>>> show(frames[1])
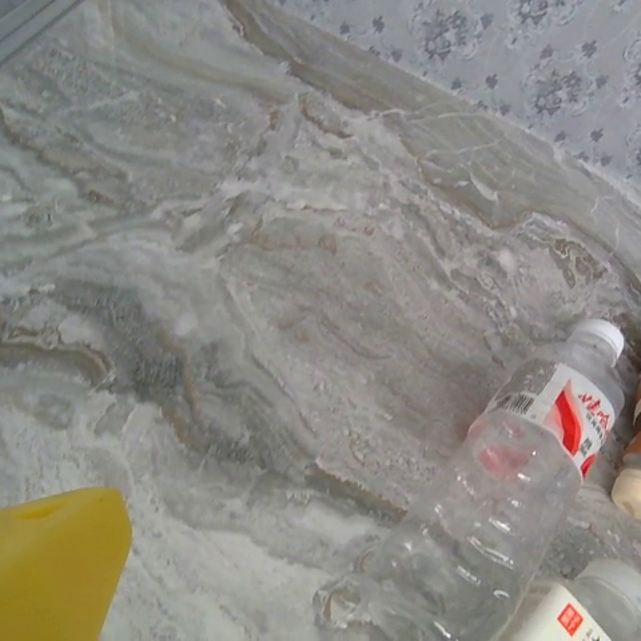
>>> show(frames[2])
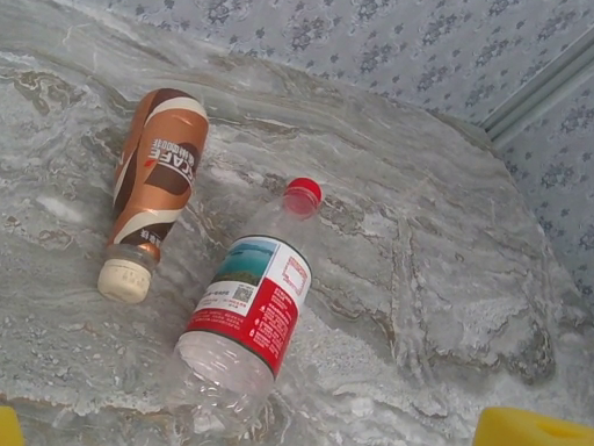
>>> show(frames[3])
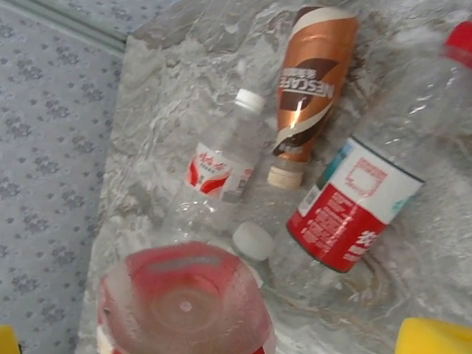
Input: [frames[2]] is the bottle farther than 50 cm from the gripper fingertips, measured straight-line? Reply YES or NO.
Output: NO
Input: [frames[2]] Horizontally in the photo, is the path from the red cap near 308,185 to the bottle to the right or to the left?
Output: left
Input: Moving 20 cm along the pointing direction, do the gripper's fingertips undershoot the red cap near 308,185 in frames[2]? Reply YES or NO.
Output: YES
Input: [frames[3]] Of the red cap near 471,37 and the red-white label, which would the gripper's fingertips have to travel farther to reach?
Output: red cap
